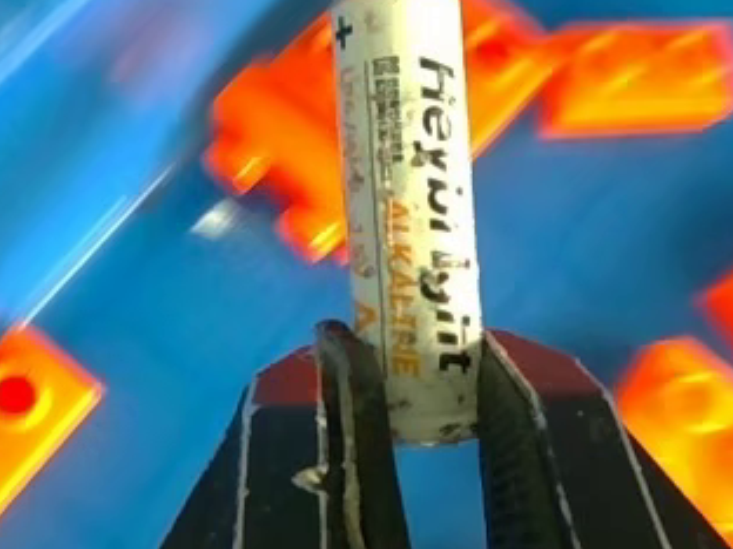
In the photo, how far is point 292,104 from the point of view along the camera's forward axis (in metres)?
0.14

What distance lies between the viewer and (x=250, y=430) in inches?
2.92

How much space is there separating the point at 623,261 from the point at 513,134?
30 millimetres

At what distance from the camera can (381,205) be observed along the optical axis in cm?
9.3

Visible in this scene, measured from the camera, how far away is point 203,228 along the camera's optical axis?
15.3cm

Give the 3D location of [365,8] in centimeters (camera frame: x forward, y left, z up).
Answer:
(9.3, 0.0, 2.7)

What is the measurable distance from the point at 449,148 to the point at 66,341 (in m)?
0.08

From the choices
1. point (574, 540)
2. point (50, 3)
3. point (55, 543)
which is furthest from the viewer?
point (55, 543)

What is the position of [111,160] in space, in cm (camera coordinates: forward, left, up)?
(13.3, 3.7, 1.7)

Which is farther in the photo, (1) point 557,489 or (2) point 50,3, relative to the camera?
(2) point 50,3

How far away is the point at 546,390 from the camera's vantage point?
0.08 metres

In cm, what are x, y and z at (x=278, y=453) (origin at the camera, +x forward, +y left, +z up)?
(7.1, 0.7, -1.4)

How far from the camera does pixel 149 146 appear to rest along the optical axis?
14.2 cm

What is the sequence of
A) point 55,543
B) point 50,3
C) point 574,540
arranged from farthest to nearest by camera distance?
point 55,543 > point 50,3 > point 574,540

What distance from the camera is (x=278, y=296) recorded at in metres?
0.15

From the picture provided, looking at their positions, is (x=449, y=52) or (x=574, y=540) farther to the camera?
(x=449, y=52)

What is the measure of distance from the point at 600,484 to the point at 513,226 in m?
0.10

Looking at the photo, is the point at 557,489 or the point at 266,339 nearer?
the point at 557,489

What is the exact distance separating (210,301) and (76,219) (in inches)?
1.02

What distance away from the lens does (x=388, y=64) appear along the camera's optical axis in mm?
92

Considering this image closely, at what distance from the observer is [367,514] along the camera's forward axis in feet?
0.22

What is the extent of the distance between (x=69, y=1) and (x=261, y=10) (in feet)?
0.18

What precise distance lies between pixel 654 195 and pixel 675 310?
21 millimetres
